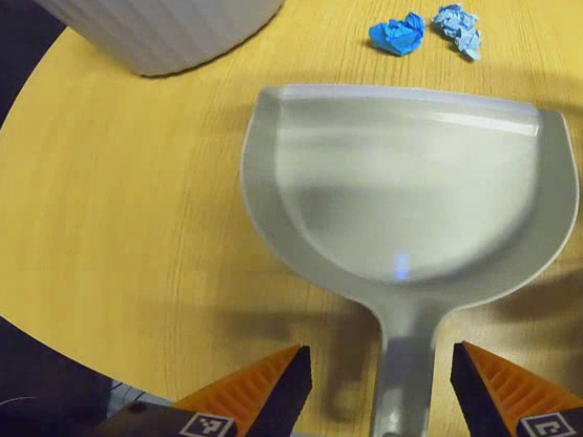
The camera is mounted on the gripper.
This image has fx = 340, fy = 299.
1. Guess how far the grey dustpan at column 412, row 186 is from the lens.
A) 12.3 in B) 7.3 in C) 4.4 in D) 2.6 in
B
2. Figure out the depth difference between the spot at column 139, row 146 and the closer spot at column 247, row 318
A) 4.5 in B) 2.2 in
B
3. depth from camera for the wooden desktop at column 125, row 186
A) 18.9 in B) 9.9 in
B
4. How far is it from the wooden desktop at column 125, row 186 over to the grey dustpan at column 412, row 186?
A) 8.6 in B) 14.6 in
A
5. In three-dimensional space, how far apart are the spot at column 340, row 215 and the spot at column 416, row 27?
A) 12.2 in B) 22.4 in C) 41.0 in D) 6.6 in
D
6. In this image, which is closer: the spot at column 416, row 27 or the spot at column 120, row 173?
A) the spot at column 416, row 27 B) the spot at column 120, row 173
A
